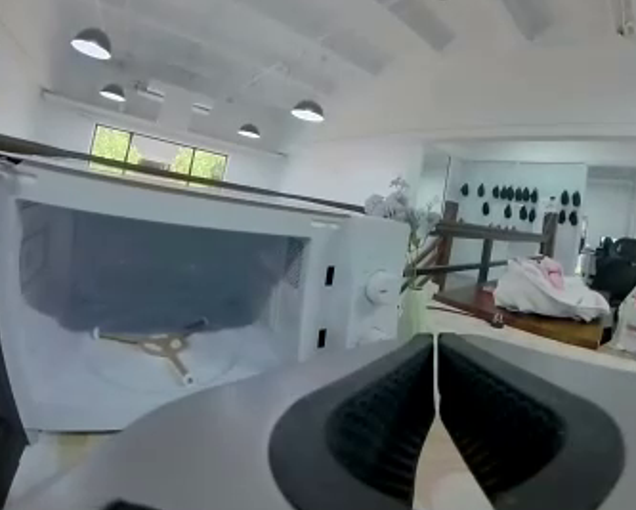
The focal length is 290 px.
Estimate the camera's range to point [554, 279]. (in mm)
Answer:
834 mm
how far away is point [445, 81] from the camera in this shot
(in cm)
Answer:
321.9 cm
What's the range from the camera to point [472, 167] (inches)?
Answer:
183.1 in
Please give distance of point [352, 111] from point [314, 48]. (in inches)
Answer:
50.4 in
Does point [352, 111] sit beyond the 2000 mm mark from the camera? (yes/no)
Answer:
yes
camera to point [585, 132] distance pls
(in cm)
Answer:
189.3 cm
